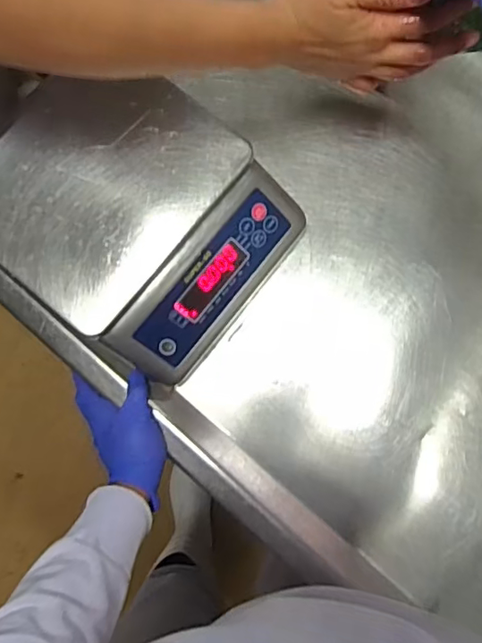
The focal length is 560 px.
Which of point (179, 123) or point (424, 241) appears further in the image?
point (424, 241)

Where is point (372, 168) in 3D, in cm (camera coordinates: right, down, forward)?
(14.5, -16.9, 59.6)

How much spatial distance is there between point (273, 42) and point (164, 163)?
0.478ft

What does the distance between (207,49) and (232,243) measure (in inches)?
7.42

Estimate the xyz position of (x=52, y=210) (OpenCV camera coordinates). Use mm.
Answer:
(-165, -99, 497)

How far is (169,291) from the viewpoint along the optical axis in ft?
1.74

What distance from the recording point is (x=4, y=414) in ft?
4.55

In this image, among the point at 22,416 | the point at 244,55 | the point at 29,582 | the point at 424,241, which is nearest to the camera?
the point at 244,55

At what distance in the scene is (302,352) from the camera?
3.072 feet

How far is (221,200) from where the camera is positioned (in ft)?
1.70

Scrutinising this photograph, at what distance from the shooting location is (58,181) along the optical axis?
1.633 feet

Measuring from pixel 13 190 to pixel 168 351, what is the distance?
7.85 inches

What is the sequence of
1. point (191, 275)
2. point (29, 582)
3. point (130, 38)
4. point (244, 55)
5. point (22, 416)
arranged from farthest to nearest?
point (22, 416), point (191, 275), point (29, 582), point (244, 55), point (130, 38)

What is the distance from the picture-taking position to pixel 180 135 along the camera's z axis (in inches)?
19.68

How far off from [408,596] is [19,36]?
0.57 metres

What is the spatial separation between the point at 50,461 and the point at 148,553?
337 millimetres

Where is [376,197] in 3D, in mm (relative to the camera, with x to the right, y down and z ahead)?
(148, -137, 595)

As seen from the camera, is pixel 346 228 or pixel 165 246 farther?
pixel 346 228

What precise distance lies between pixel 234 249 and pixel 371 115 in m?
0.22

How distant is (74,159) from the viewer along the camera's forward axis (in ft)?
1.64

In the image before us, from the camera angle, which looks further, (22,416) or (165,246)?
(22,416)

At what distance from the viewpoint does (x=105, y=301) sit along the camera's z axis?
49.5 cm

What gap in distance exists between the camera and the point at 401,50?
1.408ft
